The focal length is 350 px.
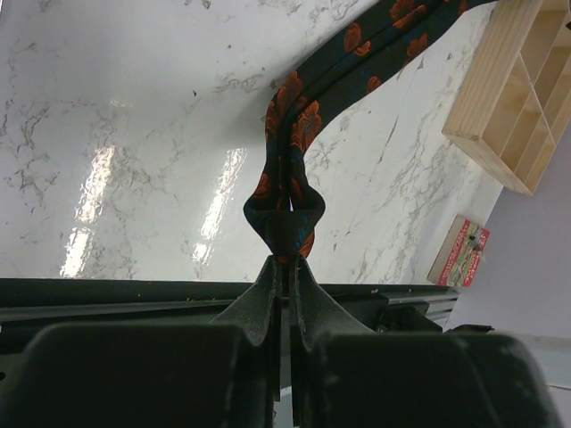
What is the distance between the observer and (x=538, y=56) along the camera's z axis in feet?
1.62

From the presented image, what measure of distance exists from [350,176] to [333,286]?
0.14 meters

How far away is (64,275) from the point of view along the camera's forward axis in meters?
0.21

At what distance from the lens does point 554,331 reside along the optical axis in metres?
0.72

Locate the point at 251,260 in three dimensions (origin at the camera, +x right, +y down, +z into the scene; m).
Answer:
(-0.035, 0.040, 0.313)

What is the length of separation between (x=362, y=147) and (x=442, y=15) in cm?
15.1

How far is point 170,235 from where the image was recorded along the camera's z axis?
0.25 metres

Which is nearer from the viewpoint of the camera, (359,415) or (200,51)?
(359,415)

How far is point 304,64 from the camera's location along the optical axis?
26.4 cm

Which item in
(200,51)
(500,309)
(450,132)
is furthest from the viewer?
(500,309)

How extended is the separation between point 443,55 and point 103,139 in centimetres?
37.3

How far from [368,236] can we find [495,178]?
376mm

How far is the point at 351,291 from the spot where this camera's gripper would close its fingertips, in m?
0.34

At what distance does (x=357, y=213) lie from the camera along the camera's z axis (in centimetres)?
40.0

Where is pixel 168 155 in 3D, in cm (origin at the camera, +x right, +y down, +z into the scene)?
(-7.8, -3.9, 22.4)

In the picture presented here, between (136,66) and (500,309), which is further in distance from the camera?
(500,309)

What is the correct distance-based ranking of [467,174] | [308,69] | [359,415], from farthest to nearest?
[467,174] → [308,69] → [359,415]

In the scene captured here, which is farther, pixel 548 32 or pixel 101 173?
pixel 548 32

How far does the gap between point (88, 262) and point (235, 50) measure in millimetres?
164

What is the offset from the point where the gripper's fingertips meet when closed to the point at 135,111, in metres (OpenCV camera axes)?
(-0.088, -0.078, 0.051)

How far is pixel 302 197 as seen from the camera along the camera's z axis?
168 mm

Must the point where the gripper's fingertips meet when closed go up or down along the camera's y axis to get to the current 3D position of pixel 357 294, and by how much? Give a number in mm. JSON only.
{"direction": "down", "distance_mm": 91}

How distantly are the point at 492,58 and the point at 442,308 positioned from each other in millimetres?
548

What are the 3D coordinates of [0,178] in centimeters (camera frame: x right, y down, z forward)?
(-14.3, -1.8, 17.1)

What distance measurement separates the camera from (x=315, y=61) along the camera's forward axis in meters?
0.27

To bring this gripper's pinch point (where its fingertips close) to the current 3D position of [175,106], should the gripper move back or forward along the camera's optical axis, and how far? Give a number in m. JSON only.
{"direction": "forward", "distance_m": 0.065}

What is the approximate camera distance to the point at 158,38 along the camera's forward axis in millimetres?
194
